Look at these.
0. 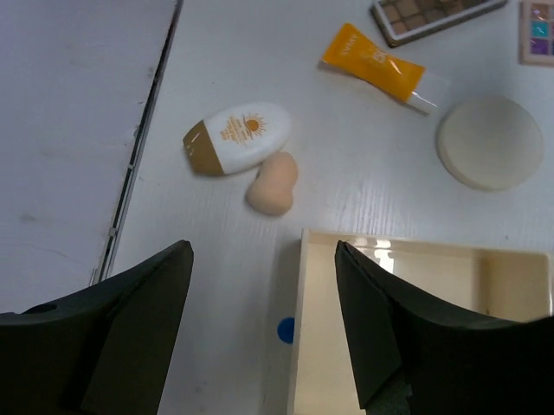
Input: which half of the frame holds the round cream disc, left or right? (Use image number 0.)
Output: right
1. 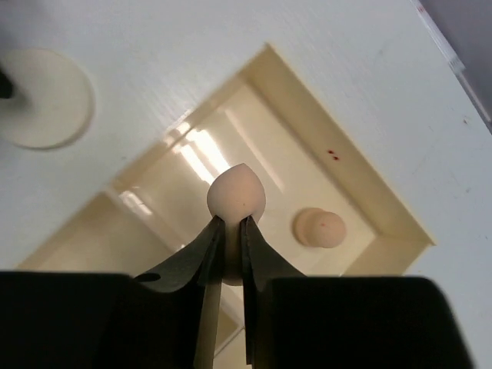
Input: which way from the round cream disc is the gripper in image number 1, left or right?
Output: right
